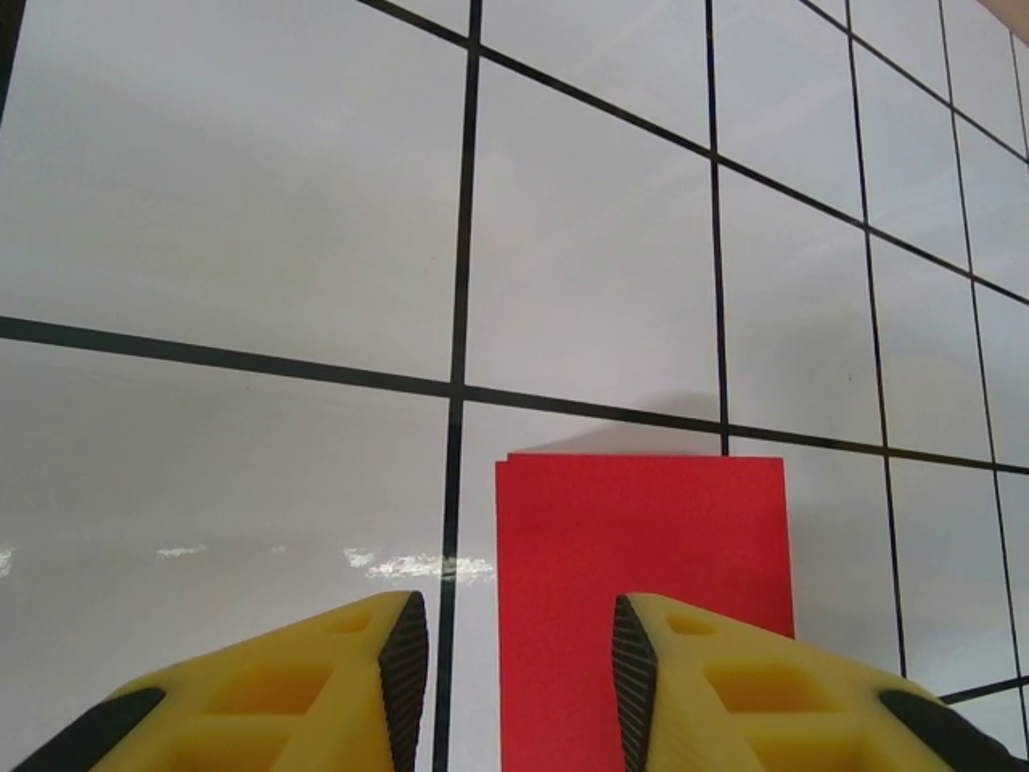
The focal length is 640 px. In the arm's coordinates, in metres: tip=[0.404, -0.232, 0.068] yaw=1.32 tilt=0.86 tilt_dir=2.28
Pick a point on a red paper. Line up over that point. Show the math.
Red paper: at (595, 529)
Going straight down, the gripper lands at: (373, 588)
Gap right in the image ≈ 0.063 m
Gap up in the image ≈ 0.013 m
Image right, in the arm's axes = (cos(yaw), sin(yaw)) = (cos(1.32), sin(1.32)) = (0.248, 0.969)
Image up, in the arm's axes = (-sin(yaw), cos(yaw)) = (-0.969, 0.248)
Move = gap right · image right + gap up · image up = 0.063 · (0.248, 0.969) + 0.013 · (-0.969, 0.248) = (0.003, 0.064) m
Target = tip + move = (0.404, -0.232) + (0.003, 0.064) = (0.407, -0.168) m
Length of the move = √(0.003² + 0.064²) = 0.064 m
Lined up before the move (within 0.02 m)? 0.064 ≥ 0.02, so no
